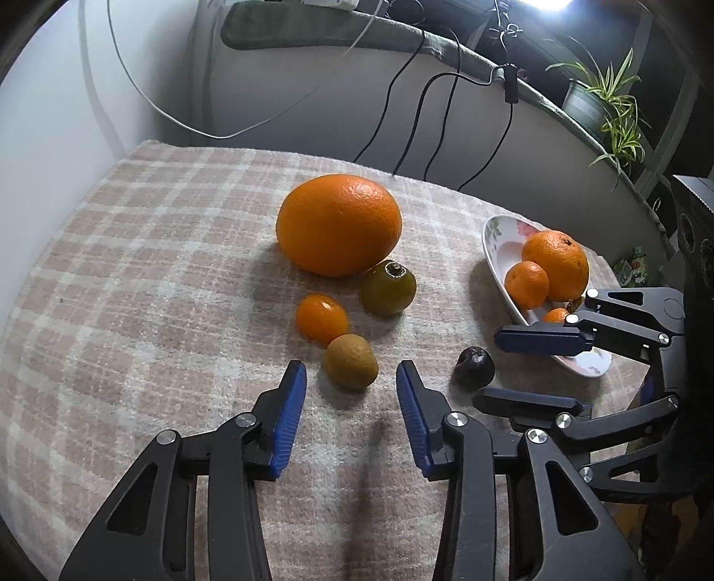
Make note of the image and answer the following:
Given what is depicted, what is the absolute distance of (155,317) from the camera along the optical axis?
4.82 inches

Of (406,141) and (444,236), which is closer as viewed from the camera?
(444,236)

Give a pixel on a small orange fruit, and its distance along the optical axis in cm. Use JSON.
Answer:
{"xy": [322, 318], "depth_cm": 13.7}

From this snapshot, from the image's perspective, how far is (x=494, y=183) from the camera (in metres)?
0.42

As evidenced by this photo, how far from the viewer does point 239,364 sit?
12.4 cm

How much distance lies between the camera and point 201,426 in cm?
9.9

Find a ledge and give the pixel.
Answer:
(402, 36)

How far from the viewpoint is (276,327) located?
5.63 inches

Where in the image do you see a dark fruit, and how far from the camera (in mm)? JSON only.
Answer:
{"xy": [475, 369], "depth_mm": 139}

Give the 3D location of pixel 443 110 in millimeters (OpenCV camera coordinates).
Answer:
(140, -286, 334)

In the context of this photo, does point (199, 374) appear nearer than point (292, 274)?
Yes

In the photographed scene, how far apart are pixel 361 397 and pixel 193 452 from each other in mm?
86

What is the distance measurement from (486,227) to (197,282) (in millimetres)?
216

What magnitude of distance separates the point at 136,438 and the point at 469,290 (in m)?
0.23

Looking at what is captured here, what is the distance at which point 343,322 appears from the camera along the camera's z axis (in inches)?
5.57

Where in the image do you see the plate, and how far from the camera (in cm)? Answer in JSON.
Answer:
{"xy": [500, 240], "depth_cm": 22.1}

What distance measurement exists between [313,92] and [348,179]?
0.919 feet

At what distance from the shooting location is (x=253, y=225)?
183 mm

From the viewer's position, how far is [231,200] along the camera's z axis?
194 mm

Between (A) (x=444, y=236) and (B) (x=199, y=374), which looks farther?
(A) (x=444, y=236)

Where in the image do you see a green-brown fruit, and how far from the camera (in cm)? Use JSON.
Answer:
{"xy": [387, 287], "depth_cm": 15.0}

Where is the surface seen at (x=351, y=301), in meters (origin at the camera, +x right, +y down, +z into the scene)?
(0.000, 0.002, 0.167)

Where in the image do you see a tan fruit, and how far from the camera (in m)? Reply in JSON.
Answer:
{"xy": [351, 360], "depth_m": 0.122}
